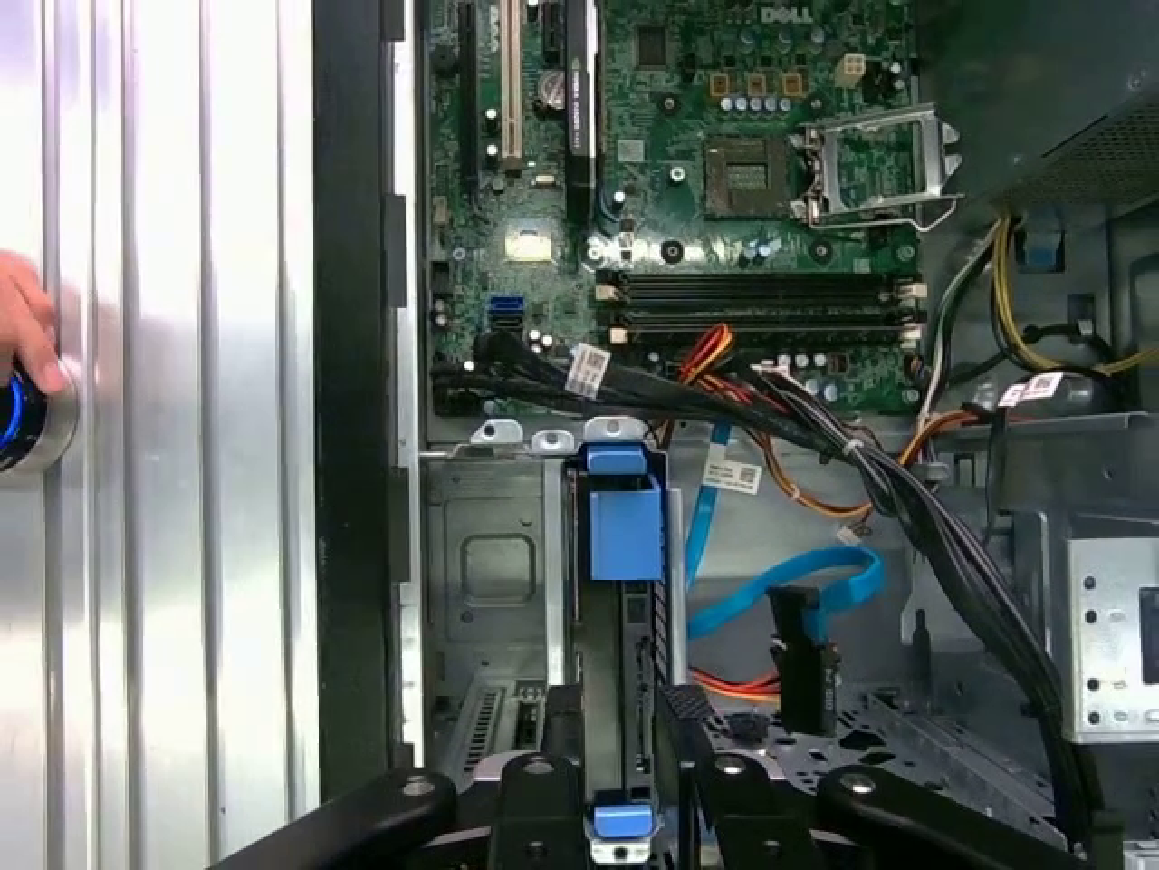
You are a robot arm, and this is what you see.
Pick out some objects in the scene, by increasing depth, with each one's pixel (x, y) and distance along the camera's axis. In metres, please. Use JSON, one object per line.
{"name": "silver metal bracket", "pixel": [1109, 696], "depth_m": 0.211}
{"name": "silver metal bracket", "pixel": [987, 782], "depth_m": 0.260}
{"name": "black RAM slot", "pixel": [669, 334], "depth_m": 0.332}
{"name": "black RAM slot", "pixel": [638, 321], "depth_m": 0.345}
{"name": "black RAM slot", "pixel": [754, 290], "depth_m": 0.349}
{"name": "black RAM slot", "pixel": [468, 31], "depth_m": 0.349}
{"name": "silver metal bracket", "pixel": [823, 144], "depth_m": 0.354}
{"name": "green computer motherboard", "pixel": [627, 178], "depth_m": 0.357}

